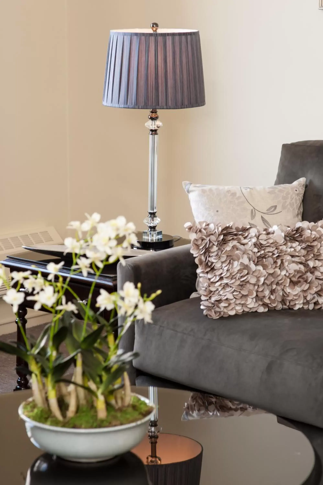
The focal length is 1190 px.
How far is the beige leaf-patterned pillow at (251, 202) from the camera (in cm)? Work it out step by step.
Opposite edges: (190, 205), (302, 202)
Actual size ≈ 35.8 cm
Size in the image = √((302 − 190)² + (205 − 202)²) = 112 px
Depth = focal length × actual size / size in the image = 1190 × 35.8 / 112 = 380.4 cm
